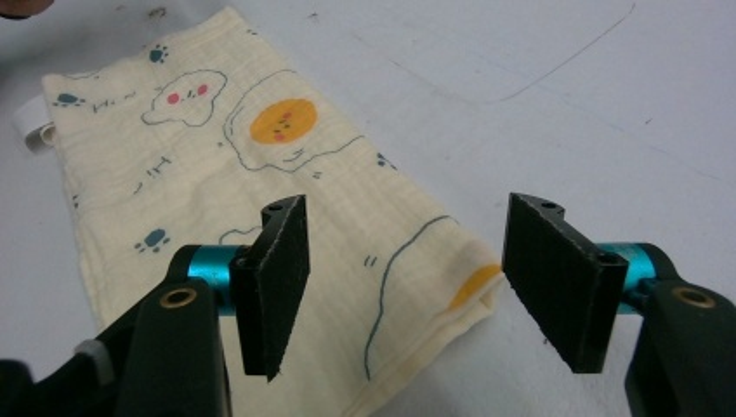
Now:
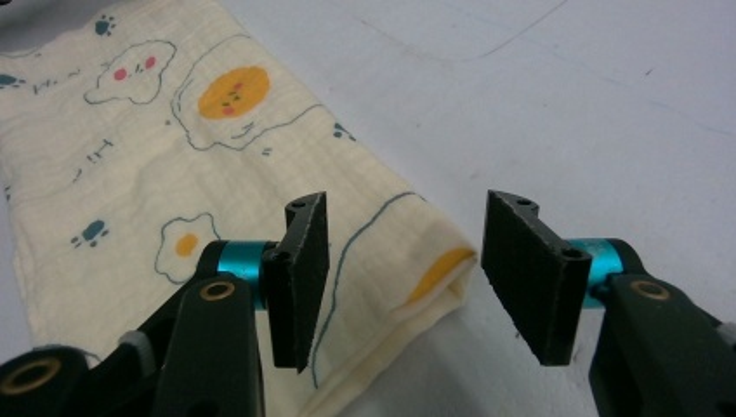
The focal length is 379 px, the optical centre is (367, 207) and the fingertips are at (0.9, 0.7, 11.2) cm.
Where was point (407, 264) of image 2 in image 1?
[446, 277]
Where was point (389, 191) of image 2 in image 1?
[428, 215]
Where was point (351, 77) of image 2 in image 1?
[387, 112]
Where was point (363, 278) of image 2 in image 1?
[407, 288]
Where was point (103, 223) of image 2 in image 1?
[164, 231]
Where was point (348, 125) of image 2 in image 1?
[387, 155]
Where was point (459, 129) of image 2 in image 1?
[484, 163]
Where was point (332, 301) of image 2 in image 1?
[379, 307]
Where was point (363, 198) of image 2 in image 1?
[405, 220]
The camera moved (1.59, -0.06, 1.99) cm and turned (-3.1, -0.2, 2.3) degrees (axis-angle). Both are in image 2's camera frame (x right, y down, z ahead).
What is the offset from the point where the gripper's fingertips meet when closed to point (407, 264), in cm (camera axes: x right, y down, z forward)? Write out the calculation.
Same point in image 1: (446, 277)
Lens distortion: small
Corrected for the turn = (446, 277) rotated by (3.1, 0.2, -2.3) degrees = (449, 253)
Parallax in x = 449 - 407 = 42 px
Pixels from centre = 449 - 367 = 82 px
Depth = (focal length × move right - pixels from centre × move ahead) / parallax = (379 × 1.59 - 82 × 1.99) / 42 = (602.61 - 163.18) / 42 = 439.43 / 42 = 10.5 cm
Right of the camera = (x - centre x) × depth / focal length = (407 - 367) × 10.5 / 379 = 1.1 cm
Down from the camera = (y - centre y) × depth / focal length = (264 - 207) × 10.5 / 379 = 1.6 cm
From the fingertips = (right, down, depth) - fingertips = (1.1, 1.6, 10.5) - (0.9, 0.7, 11.2) = (0.2, 0.9, -0.7) cm
Would the fingertips close on that exact spot? yes
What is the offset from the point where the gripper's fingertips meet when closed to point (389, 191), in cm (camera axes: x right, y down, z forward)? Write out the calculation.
Same point in image 1: (428, 215)
Lens distortion: small
Corrected for the turn = (428, 215) rotated by (3.1, 0.2, -2.3) degrees = (429, 192)
Parallax in x = 429 - 389 = 40 px
Pixels from centre = 429 - 367 = 62 px
Depth = (focal length × move right - pixels from centre × move ahead) / parallax = (379 × 1.59 - 62 × 1.99) / 40 = (602.61 - 123.38) / 40 = 479.23 / 40 = 12.0 cm
Right of the camera = (x - centre x) × depth / focal length = (389 - 367) × 12.0 / 379 = 0.7 cm
Down from the camera = (y - centre y) × depth / focal length = (191 - 207) × 12.0 / 379 = -0.5 cm
From the fingertips = (right, down, depth) - fingertips = (0.7, -0.5, 12.0) - (0.9, 0.7, 11.2) = (-0.2, -1.2, 0.8) cm
Would the fingertips close on that exact spot? maybe
